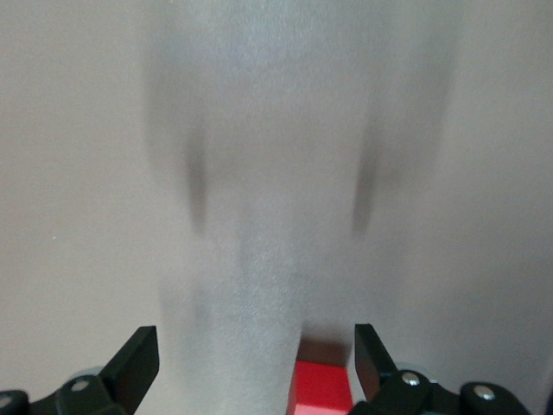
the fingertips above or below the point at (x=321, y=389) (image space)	Above.
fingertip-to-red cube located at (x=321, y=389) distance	3.0 inches.
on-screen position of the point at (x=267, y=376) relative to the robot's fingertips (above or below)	Below.
